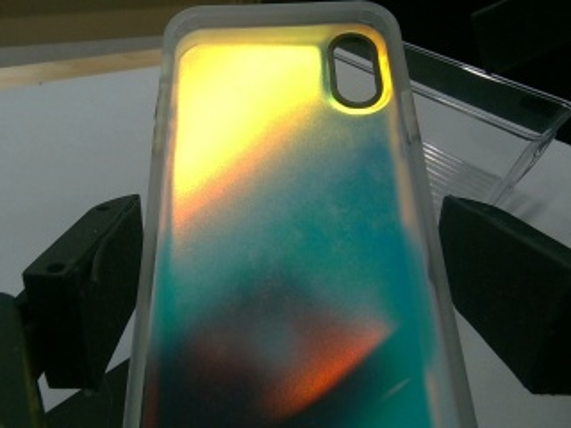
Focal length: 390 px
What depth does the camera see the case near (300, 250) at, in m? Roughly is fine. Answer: 0.09 meters
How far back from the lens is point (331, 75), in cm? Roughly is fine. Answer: 10 centimeters
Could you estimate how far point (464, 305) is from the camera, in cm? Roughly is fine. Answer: 9 centimeters
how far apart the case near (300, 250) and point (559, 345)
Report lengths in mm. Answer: 50 millimeters
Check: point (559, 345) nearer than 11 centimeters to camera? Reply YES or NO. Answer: YES
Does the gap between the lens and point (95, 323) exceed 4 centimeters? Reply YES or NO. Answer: YES
